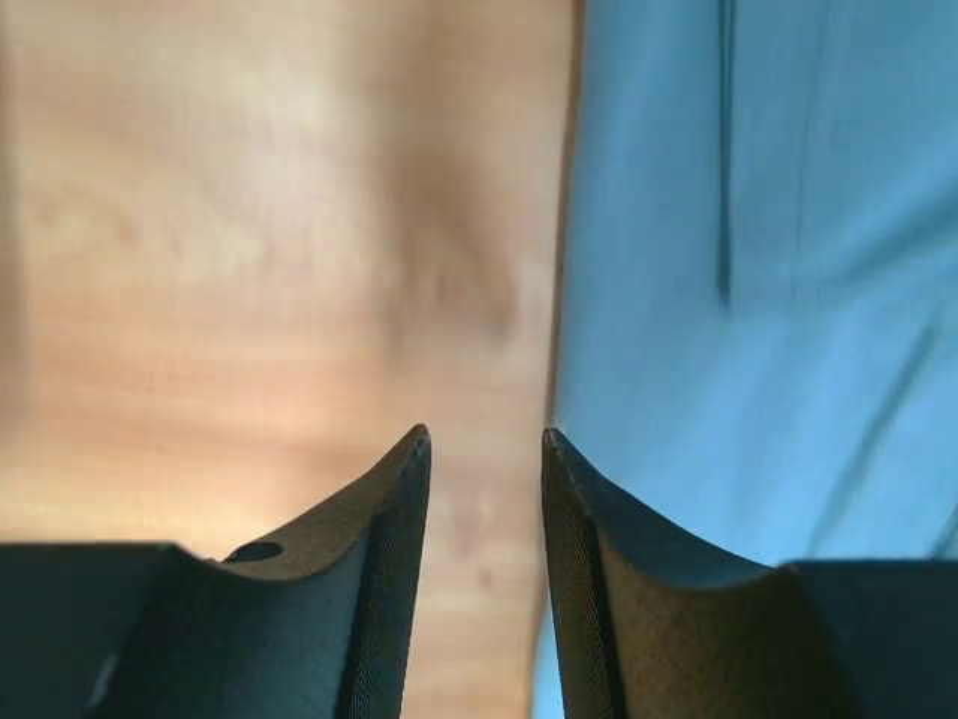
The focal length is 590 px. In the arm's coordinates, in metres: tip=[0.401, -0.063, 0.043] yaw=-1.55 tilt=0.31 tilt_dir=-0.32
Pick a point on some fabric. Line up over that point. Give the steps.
Fabric: pixel (759, 348)
Spot straight below the gripper: (474, 376)
Offset right in the picture ≈ 0.088 m
Offset up in the picture ≈ 0.005 m
Picture right, in the arm's axes = (cos(yaw), sin(yaw)) = (cos(-1.55), sin(-1.55)) = (0.021, -1.000)
Picture up, in the arm's axes = (-sin(yaw), cos(yaw)) = (1.000, 0.021)
Move = offset right × picture right + offset up × picture up = 0.088 × (0.021, -1.000) + 0.005 × (1.000, 0.021) = (0.007, -0.088) m
Goal = tip + move = (0.401, -0.063) + (0.007, -0.088) = (0.408, -0.151) m
Distance to move = √(0.007² + (-0.088)²) = 0.088 m
Lined up before moving (within 0.02 m)? 0.088 ≥ 0.02, so no
